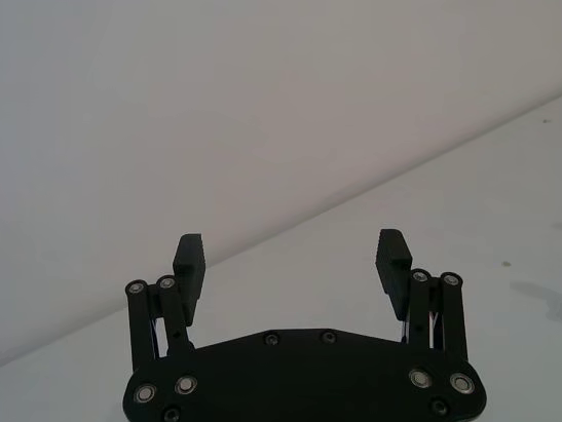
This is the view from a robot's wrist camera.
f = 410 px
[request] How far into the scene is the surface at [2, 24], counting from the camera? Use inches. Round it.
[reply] 11 inches
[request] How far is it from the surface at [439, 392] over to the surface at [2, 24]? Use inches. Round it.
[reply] 14 inches
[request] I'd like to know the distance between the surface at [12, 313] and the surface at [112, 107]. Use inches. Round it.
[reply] 8 inches
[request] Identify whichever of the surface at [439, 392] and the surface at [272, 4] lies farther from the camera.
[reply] the surface at [272, 4]
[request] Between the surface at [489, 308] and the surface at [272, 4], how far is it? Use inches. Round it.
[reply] 12 inches
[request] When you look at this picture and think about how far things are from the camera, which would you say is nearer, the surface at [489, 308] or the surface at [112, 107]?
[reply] the surface at [489, 308]
